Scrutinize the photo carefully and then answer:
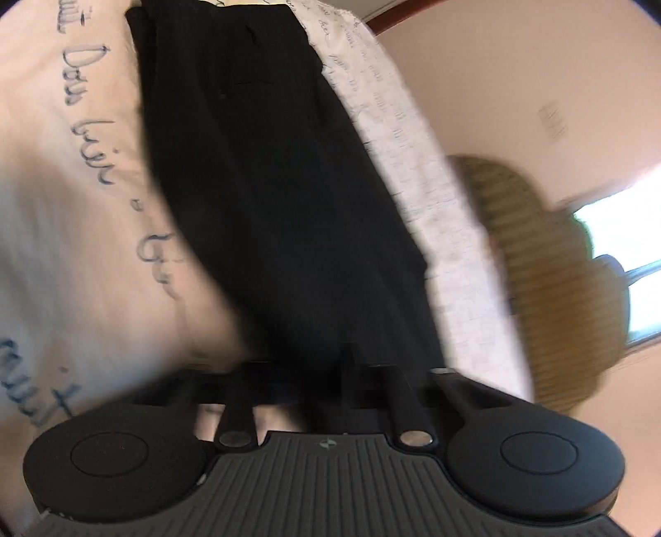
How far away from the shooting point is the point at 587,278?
3.831 feet

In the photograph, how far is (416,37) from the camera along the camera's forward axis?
43.33 inches

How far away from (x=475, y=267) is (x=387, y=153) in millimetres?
363

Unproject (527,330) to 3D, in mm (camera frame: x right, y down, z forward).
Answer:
(1167, 304, 1481)

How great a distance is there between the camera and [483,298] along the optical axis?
0.599 metres

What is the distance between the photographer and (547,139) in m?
1.039

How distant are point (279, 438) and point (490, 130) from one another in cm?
152.6

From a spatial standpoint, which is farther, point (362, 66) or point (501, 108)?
point (501, 108)

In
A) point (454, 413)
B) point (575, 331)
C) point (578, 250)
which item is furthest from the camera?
point (575, 331)

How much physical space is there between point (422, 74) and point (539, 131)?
0.623m

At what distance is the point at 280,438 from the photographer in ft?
0.200

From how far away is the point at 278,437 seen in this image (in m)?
0.061

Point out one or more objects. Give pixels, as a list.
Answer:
- black pants (256, 198)

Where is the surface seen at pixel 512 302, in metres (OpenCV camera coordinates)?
(1.017, 0.134, 1.451)

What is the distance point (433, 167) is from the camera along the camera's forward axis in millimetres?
545

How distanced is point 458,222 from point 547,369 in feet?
5.387

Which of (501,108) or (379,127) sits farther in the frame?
(501,108)

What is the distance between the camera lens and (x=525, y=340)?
1.514m
